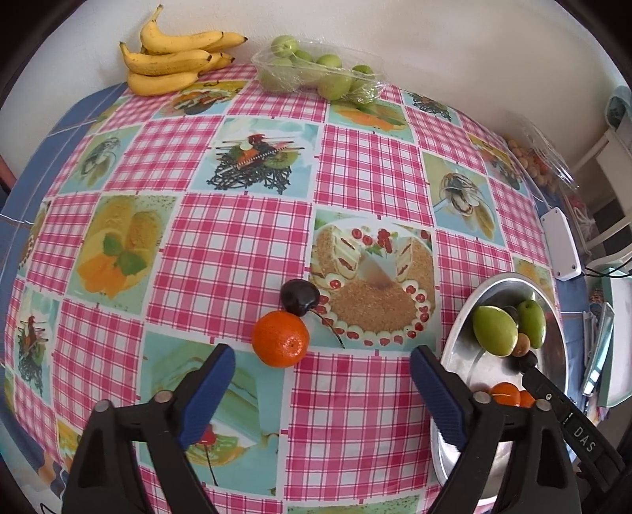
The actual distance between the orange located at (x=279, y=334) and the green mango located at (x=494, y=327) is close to 0.17 metres.
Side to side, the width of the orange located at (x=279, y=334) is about 0.04 metres.
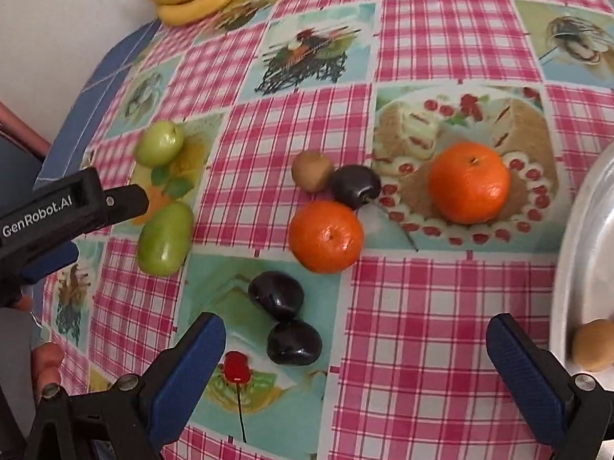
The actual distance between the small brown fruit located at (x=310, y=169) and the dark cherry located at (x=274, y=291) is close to 0.07 metres.
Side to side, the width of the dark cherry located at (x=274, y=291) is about 0.03 metres.
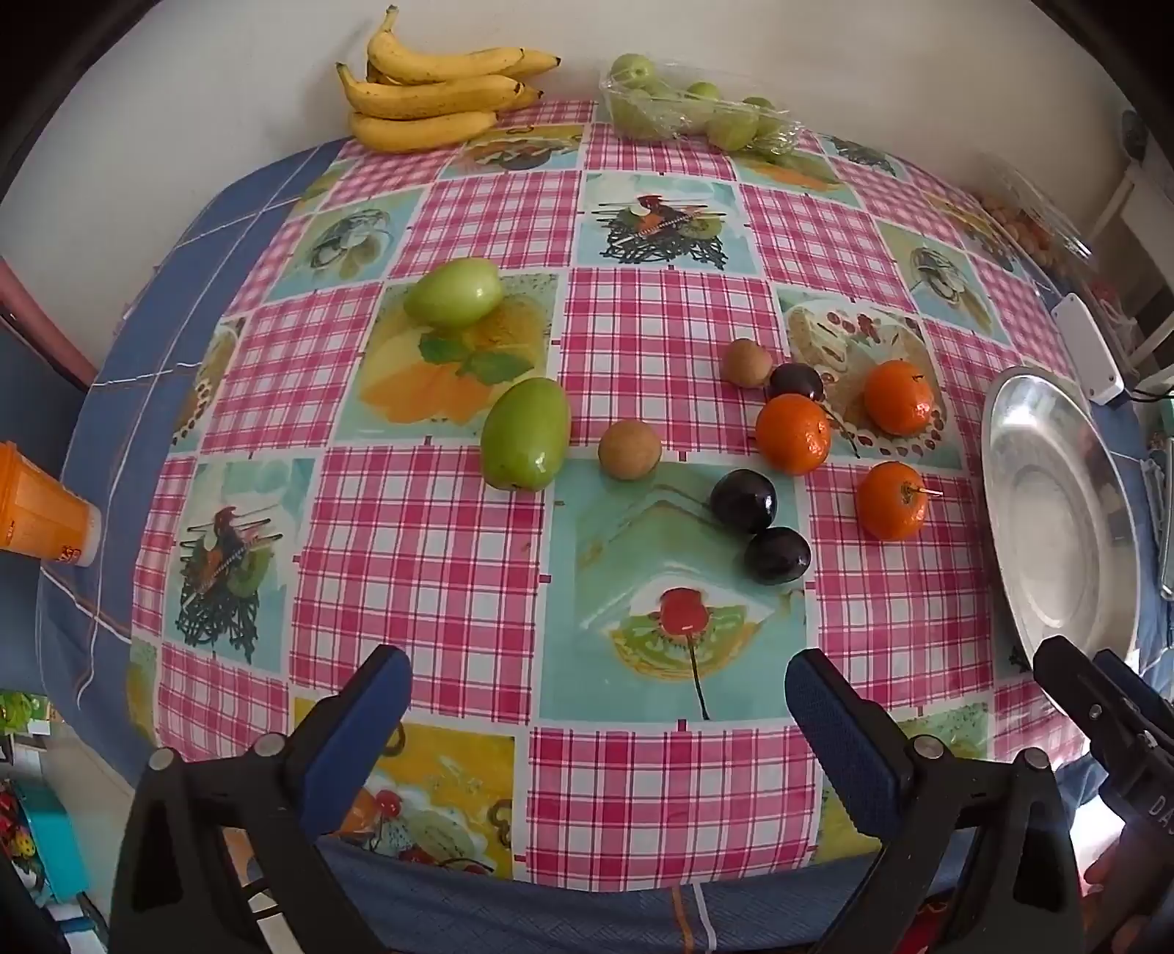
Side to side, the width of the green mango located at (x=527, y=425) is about 0.04 metres.
